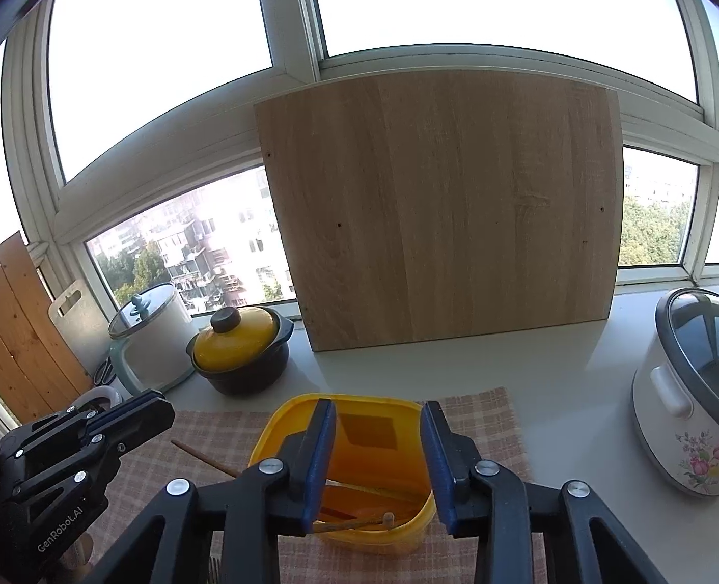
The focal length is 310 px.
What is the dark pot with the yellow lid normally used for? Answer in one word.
Cooking
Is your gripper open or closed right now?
It is open.
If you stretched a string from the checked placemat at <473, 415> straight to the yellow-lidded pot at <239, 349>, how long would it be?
~0.340 m
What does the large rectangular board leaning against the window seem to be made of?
It seems to be made of wood or a wood-look material.
